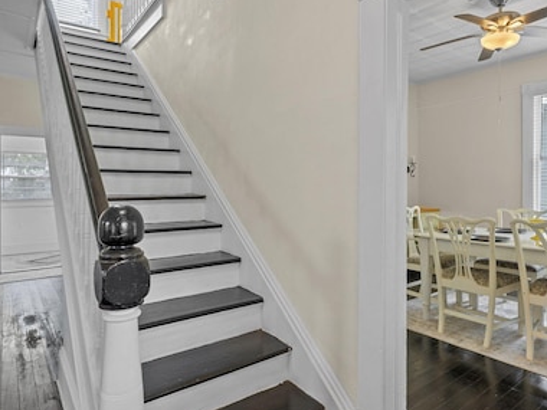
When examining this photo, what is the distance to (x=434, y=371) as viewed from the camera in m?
2.57

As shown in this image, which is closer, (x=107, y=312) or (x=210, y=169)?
(x=107, y=312)

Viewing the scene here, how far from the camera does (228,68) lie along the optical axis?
2699mm

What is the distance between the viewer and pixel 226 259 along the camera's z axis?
2405mm

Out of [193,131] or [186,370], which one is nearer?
[186,370]

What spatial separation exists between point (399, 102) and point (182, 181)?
1.92m

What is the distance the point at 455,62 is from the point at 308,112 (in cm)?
400

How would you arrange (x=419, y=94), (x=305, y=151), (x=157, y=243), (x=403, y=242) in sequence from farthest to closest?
(x=419, y=94) → (x=157, y=243) → (x=305, y=151) → (x=403, y=242)

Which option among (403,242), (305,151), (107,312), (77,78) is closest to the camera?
(107,312)

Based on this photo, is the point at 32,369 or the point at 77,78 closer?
the point at 32,369

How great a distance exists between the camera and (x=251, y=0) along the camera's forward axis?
8.00 ft

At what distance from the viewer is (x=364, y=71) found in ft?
5.36

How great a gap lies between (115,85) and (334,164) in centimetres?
289

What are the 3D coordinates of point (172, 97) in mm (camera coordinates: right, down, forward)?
(-899, -965, 3493)

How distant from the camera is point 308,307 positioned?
2034 millimetres

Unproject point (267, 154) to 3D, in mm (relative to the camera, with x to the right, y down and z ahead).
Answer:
(-36, -299, 2314)

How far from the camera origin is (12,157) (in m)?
7.22

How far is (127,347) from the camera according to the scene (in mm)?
1189

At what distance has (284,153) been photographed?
2179 mm

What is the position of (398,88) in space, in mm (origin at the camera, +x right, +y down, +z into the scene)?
(509, -478, 1596)

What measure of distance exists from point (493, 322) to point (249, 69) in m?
2.48

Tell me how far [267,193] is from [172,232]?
0.65 meters

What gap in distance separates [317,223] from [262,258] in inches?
19.4
